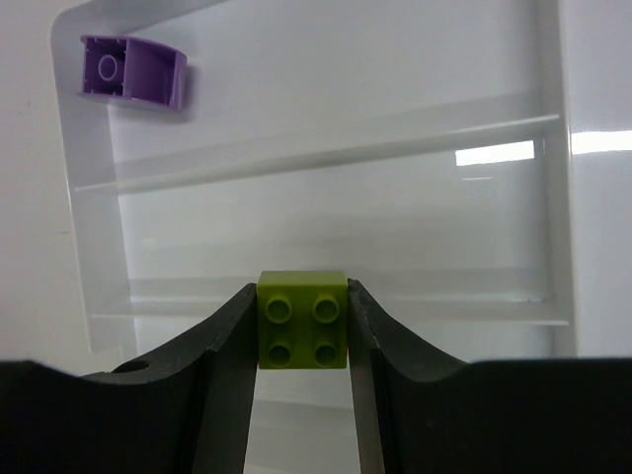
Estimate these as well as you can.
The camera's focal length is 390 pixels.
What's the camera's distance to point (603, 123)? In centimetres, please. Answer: Point (603, 123) sits about 16.5 centimetres away.
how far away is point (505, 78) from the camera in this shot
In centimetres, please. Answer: I'd say 17.7 centimetres.
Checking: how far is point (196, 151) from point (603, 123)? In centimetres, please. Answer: Approximately 21.1 centimetres.
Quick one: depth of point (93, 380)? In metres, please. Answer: 0.041 metres or so.
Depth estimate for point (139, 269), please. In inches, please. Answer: 10.4 inches or so.
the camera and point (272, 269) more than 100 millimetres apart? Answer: Yep
